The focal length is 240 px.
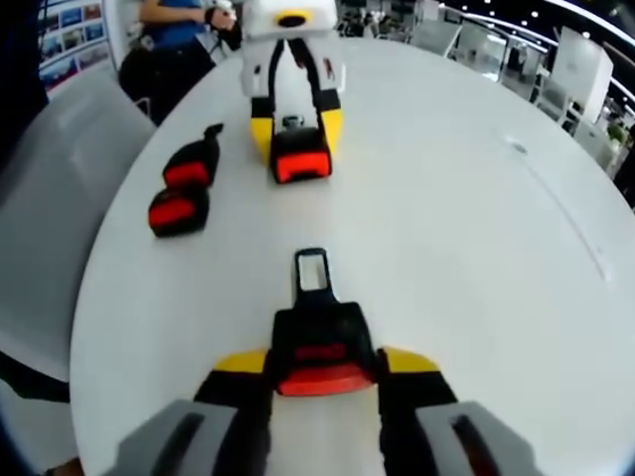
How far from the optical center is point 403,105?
13.49 inches

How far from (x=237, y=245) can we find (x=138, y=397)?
0.139 m

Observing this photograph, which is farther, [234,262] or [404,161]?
[404,161]

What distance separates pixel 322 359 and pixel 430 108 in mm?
420

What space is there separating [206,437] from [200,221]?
161 mm

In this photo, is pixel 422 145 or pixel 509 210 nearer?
pixel 509 210

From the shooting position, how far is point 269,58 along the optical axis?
17.6 centimetres

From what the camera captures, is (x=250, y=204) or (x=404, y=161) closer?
(x=250, y=204)

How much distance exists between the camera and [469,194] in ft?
0.677

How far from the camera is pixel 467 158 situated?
247 millimetres

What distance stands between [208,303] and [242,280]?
1.14 inches

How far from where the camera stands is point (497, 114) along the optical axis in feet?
1.271

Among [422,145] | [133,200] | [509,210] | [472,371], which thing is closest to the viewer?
[472,371]

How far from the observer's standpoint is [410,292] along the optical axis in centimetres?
14.8

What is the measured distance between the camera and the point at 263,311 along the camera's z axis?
0.469ft

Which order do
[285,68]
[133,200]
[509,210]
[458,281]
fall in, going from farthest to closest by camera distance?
[285,68], [133,200], [509,210], [458,281]

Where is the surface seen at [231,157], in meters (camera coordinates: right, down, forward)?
(-0.096, -0.091, 0.249)

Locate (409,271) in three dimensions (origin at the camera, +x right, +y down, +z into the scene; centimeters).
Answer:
(6.4, 2.3, 15.7)

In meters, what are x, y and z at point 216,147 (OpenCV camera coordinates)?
(-0.109, -0.099, 0.232)

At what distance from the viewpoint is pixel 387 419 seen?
0.066 meters

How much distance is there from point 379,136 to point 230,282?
23.4cm

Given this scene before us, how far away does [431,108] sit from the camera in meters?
0.345

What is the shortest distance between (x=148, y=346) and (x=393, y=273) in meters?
0.179
